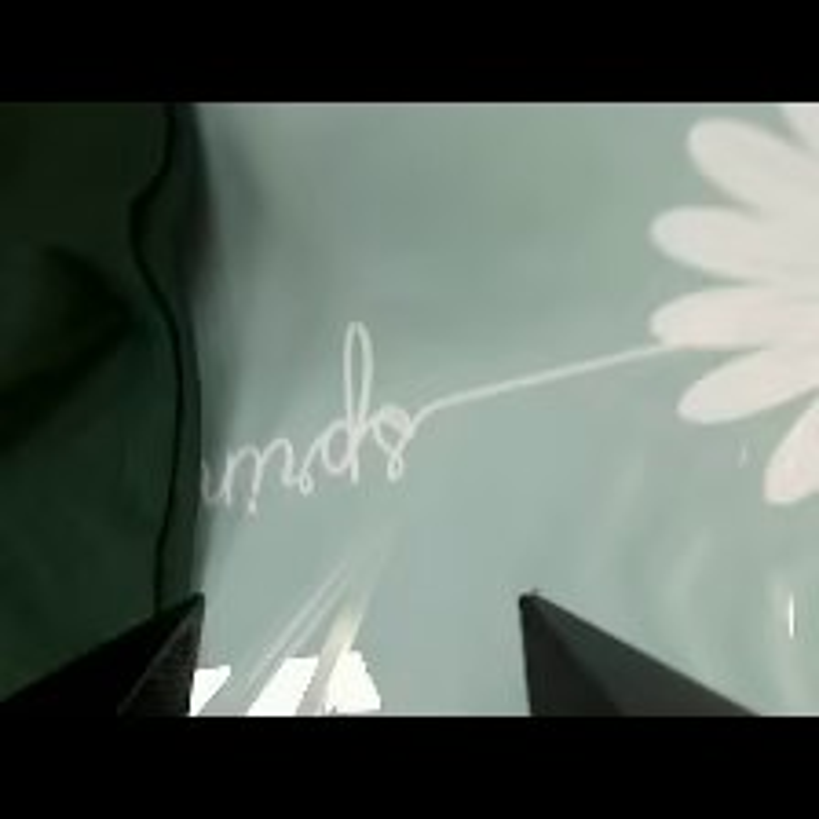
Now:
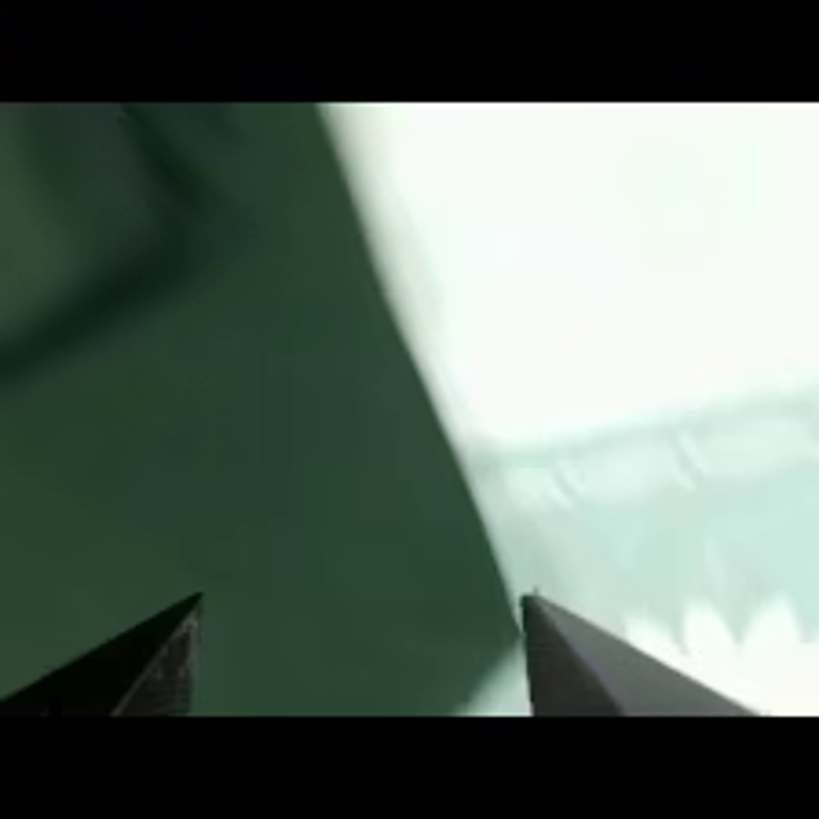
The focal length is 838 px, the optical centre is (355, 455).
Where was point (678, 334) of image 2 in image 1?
out of view
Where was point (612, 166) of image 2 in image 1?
out of view
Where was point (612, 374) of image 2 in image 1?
out of view
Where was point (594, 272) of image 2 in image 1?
out of view
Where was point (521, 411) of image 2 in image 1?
out of view
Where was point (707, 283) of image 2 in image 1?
out of view
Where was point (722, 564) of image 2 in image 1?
out of view
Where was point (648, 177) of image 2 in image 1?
out of view
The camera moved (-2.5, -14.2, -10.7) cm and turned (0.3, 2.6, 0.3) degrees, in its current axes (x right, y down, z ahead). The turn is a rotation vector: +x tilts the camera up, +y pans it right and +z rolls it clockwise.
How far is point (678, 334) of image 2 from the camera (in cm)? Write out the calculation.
Same point in image 1: out of view, so can't triangulate
Depth by eye ≈ 25.1 cm
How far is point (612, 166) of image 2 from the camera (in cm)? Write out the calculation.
Same point in image 1: out of view, so can't triangulate
Depth by eye ≈ 23.8 cm
